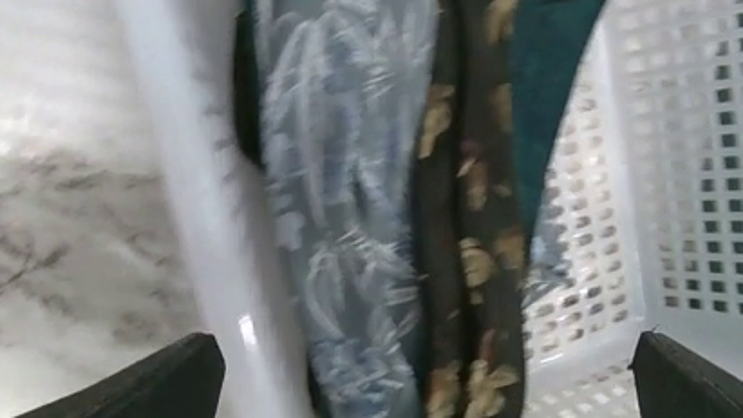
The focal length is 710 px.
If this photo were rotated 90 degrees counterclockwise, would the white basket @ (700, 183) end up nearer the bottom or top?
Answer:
top
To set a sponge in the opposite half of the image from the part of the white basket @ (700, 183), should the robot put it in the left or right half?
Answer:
left
